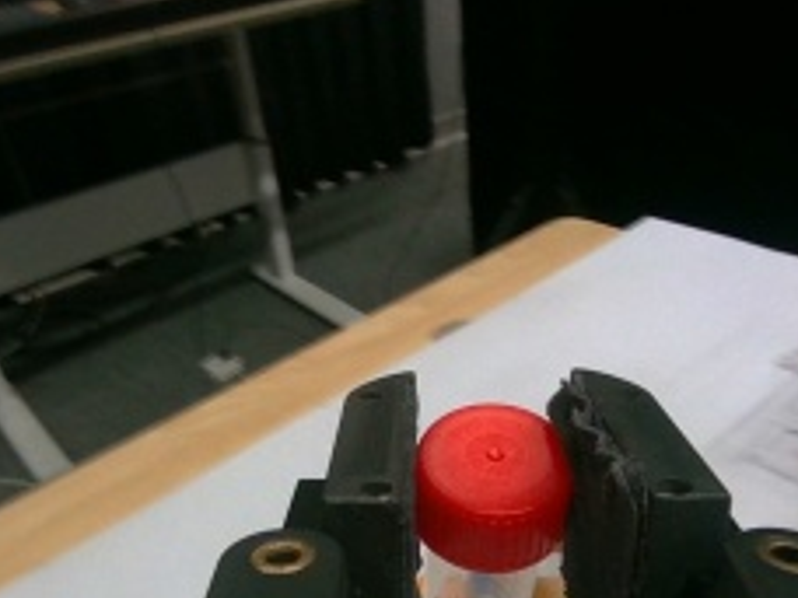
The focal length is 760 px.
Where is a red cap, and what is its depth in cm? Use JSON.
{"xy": [488, 463], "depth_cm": 9.3}
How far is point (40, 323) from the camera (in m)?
1.930
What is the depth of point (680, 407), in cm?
49.4
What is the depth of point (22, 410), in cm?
159.5
